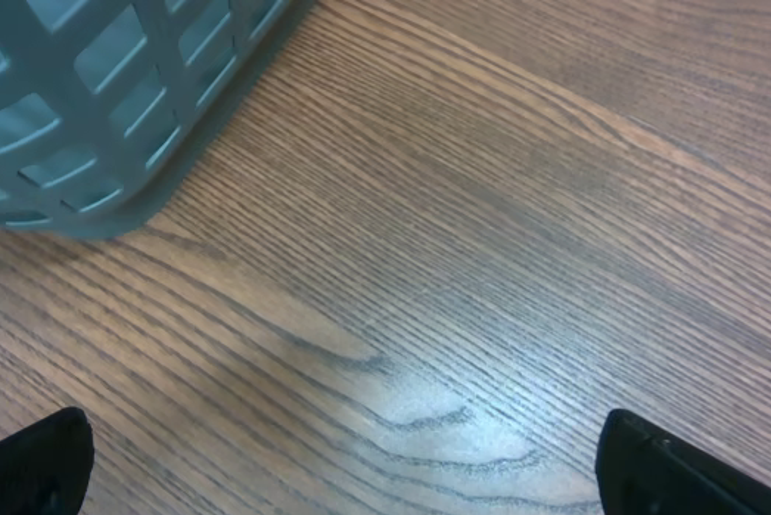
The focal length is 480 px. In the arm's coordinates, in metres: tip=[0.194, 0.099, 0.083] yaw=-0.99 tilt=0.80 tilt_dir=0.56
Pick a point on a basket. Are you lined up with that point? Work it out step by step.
Basket: at (56, 148)
Where the gripper would land if it went straight down: (330, 436)
Gap right in the picture: about -0.073 m
Gap up in the picture: about 0.071 m
Picture right, in the arm's axes = (cos(yaw), sin(yaw)) = (cos(-0.99), sin(-0.99)) = (0.549, -0.836)
Picture up, in the arm's axes = (-sin(yaw), cos(yaw)) = (0.836, 0.549)
Move = gap right * picture right + gap up * picture up = -0.073 * (0.549, -0.836) + 0.071 * (0.836, 0.549) = (0.019, 0.100) m
Target = tip + move = (0.194, 0.099) + (0.019, 0.100) = (0.213, 0.199) m
Length of the move = sqrt(0.019^2 + 0.100^2) = 0.102 m
Lined up (within 0.02 m)? 0.102 >= 0.02, so no
